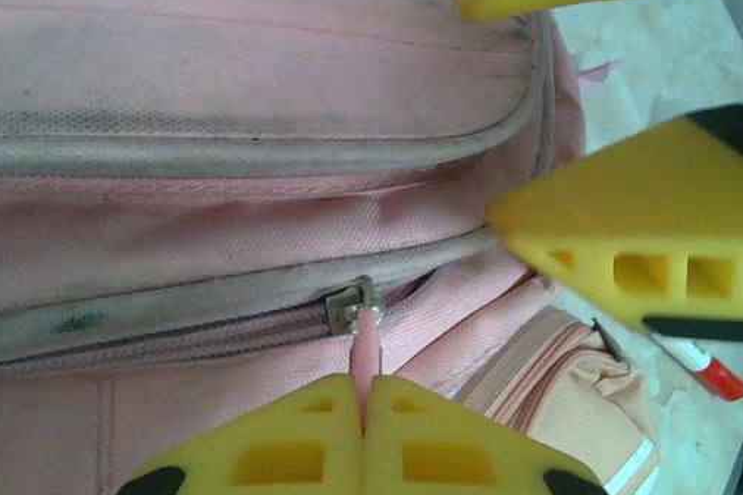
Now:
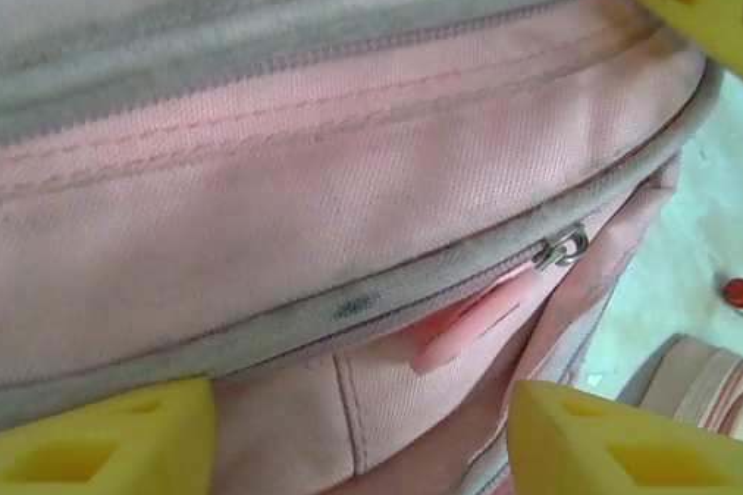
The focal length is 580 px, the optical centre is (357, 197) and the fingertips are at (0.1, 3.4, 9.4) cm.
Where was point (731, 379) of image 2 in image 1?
[561, 336]
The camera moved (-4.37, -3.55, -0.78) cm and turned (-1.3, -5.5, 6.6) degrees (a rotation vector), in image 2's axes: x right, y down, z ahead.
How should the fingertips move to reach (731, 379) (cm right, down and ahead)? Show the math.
Same point in image 1: (561, 336)
Lens distortion: small
Without the rotation = (561, 336) rotated by (1.3, 5.5, -6.6) degrees = (639, 299)
Parallax in x = 639 - 731 = -92 px
Pixels from centre = 639 - 357 = 282 px
Depth = (focal length * move right - pixels from centre * move ahead) / parallax = (580 * (-4.37) - 282 * (-0.78)) / (-92) = (-2534.6 - (-219.96)) / (-92) = -2314.64 / (-92) = 25.2 cm
Right of the camera: about 16.6 cm
Down from the camera: about 8.0 cm
From the fingertips = (right, down, depth) - fingertips = (16.6, 8.0, 25.2) - (0.1, 3.4, 9.4) = (16.5, 4.6, 15.8) cm
Is that point where the fingertips would close? no
